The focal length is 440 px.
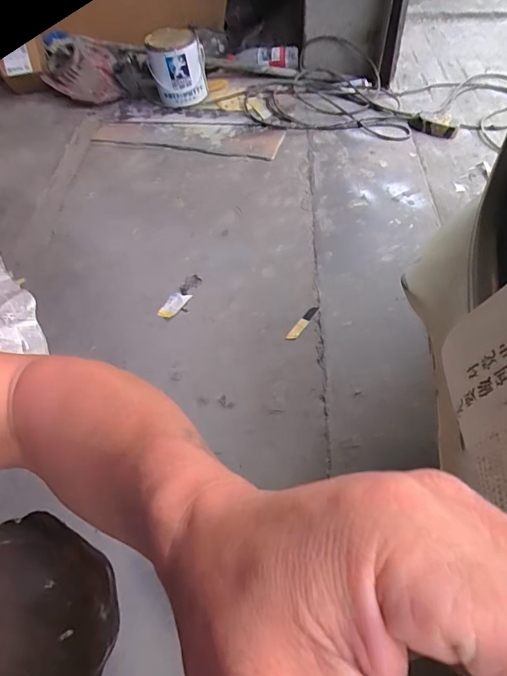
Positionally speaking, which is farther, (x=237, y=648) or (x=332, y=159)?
(x=332, y=159)

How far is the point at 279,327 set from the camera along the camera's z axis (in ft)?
2.646

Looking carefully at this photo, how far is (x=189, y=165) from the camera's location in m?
1.114

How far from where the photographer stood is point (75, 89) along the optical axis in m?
1.207

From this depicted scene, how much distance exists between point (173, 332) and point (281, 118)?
0.709 metres

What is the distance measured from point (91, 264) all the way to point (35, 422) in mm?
722

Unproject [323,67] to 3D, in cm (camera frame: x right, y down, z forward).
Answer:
(20.9, -81.3, 133.1)

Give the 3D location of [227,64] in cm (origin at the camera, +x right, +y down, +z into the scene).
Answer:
(-7.3, -76.5, 123.7)

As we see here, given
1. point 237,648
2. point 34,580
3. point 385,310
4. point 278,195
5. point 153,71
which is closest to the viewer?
point 237,648

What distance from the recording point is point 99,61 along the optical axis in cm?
118.1

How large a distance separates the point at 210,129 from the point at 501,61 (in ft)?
3.692

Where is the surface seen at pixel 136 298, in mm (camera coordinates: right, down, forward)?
(-229, -78, 868)

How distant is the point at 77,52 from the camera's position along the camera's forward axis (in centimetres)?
118.2

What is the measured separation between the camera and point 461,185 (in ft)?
3.522

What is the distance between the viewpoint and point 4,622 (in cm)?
24.1

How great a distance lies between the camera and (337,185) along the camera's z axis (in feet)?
3.460

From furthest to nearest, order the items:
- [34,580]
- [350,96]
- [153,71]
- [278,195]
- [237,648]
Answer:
1. [350,96]
2. [153,71]
3. [278,195]
4. [34,580]
5. [237,648]

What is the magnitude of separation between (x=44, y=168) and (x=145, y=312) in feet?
1.958

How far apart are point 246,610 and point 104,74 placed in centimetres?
142.4

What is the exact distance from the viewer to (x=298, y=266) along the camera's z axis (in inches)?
35.39

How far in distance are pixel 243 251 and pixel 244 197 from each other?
147mm

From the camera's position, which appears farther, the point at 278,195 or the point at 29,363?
the point at 278,195

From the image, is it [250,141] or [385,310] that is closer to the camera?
[385,310]
